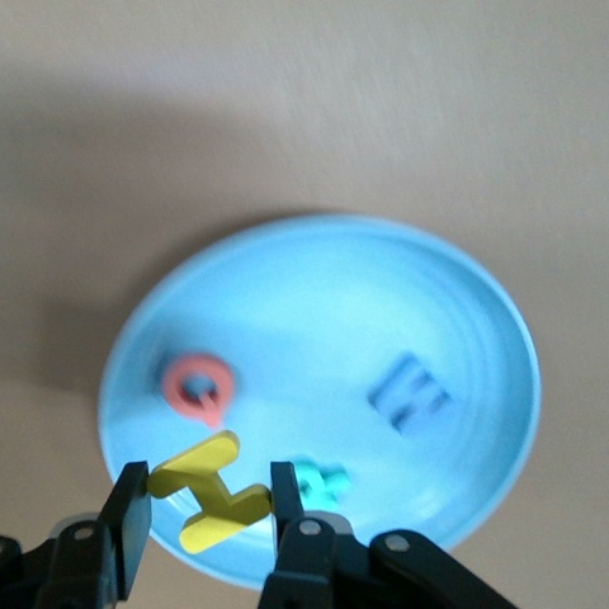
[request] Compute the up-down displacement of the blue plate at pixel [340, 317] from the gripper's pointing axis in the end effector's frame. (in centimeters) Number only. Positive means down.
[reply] -4.7
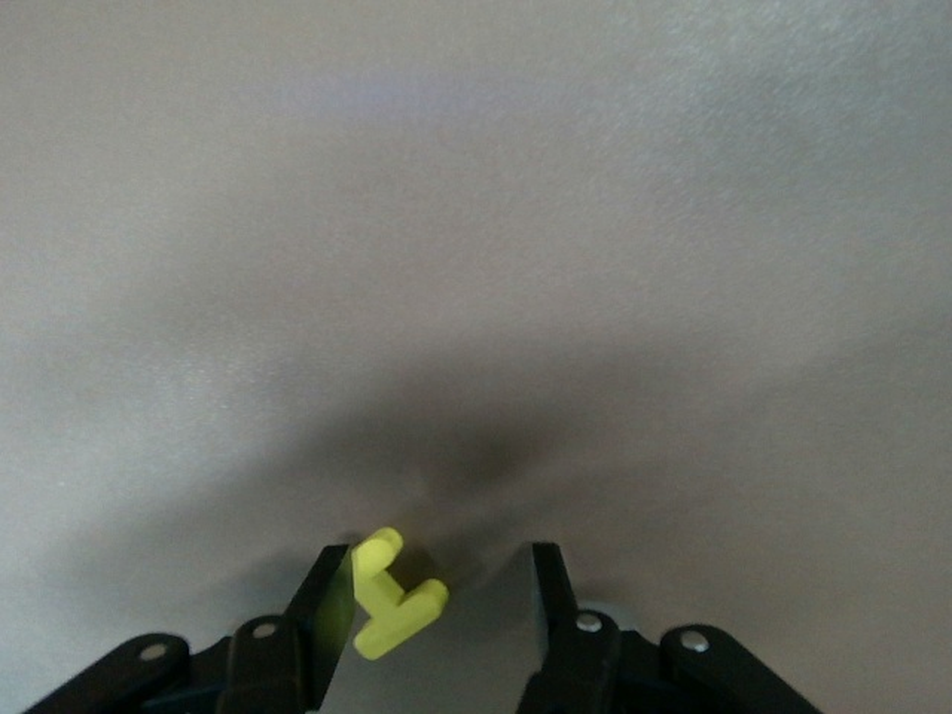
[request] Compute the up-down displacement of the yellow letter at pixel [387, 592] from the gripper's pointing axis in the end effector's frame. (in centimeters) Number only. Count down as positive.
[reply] +0.6
